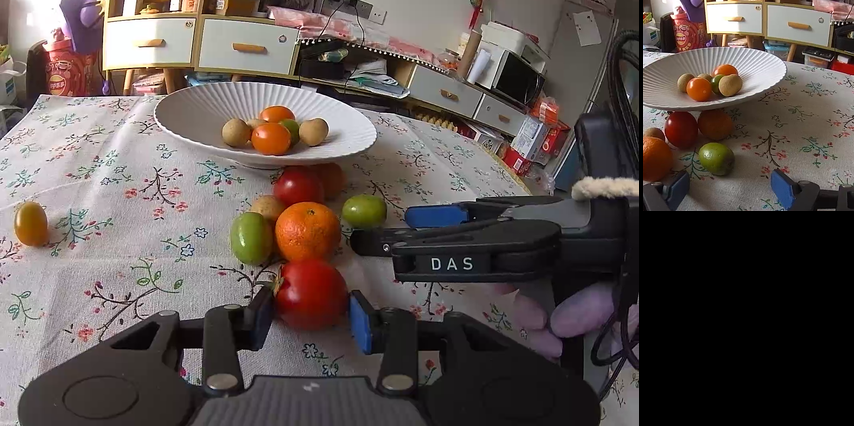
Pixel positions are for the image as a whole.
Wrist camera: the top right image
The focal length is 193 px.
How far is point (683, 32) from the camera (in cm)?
123.0
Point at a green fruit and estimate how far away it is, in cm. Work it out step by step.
Position in the image: (716, 158)
Edge pixels: (698, 155), (734, 162)
Size in the image = √((734 - 698)² + (162 - 155)²) = 37 px
Actual size ≈ 3.2 cm
Distance from the camera = focal length × actual size / size in the image = 193 × 3.2 / 37 = 16.7 cm
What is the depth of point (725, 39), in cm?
115.9
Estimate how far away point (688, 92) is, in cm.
23.2
